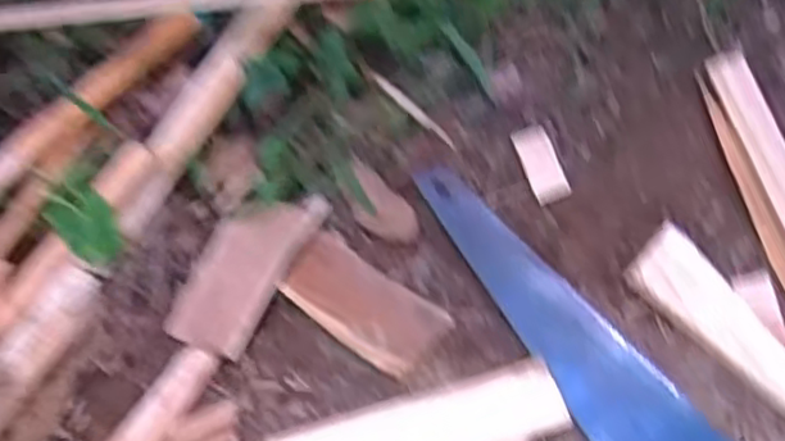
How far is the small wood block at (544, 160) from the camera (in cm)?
87.3
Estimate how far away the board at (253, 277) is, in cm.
92.5
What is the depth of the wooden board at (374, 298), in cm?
85.8
